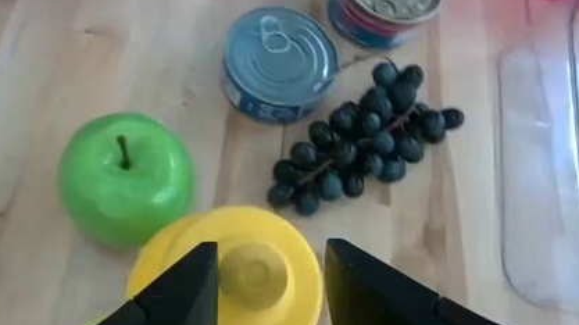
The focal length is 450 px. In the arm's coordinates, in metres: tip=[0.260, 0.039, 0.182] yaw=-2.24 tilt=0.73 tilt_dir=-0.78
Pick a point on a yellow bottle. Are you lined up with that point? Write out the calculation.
Yellow bottle: at (229, 304)
Where the gripper would land, going straight down: (279, 266)
Error right in the image ≈ -0.012 m
Error up in the image ≈ -0.009 m
Image right, in the arm's axes = (cos(yaw), sin(yaw)) = (cos(-2.24), sin(-2.24)) = (-0.620, -0.784)
Image up, in the arm's axes = (-sin(yaw), cos(yaw)) = (0.784, -0.620)
Move = error right × image right + error up × image up = -0.012 × (-0.620, -0.784) + (-0.009) × (0.784, -0.620) = (0.000, 0.015) m
Target = tip + move = (0.260, 0.039) + (0.000, 0.015) = (0.260, 0.054) m
Length of the move = √(0.000² + 0.015²) = 0.015 m
Lined up (within 0.02 m)? 0.015 < 0.02, so yes
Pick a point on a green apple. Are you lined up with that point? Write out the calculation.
Green apple: at (127, 179)
Where the gripper would land, going straight down: (279, 266)
Error right in the image ≈ -0.059 m
Error up in the image ≈ 0.072 m
Image right, in the arm's axes = (cos(yaw), sin(yaw)) = (cos(-2.24), sin(-2.24)) = (-0.620, -0.784)
Image up, in the arm's axes = (-sin(yaw), cos(yaw)) = (0.784, -0.620)
Move = error right × image right + error up × image up = -0.059 × (-0.620, -0.784) + 0.072 × (0.784, -0.620) = (0.093, 0.002) m
Target = tip + move = (0.260, 0.039) + (0.093, 0.002) = (0.353, 0.041) m
Length of the move = √(0.093² + 0.002²) = 0.093 m
Lined up (within 0.02 m)? 0.093 ≥ 0.02, so no
